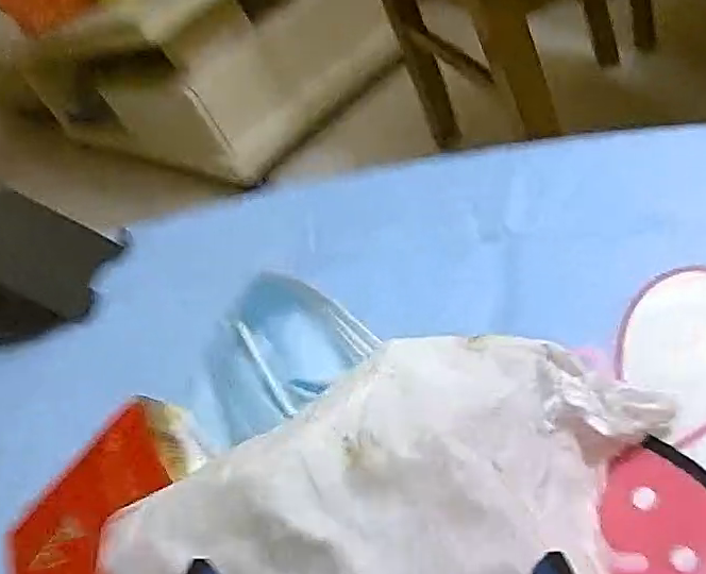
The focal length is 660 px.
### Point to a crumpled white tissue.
(396, 505)

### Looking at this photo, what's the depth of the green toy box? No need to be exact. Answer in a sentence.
I can't spot any green toy box.

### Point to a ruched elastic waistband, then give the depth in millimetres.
I can't answer that: there isn't a ruched elastic waistband in the photo.

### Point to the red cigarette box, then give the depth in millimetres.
(77, 537), 212 millimeters

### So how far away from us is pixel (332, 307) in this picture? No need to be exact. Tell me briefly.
208 millimeters from the camera.

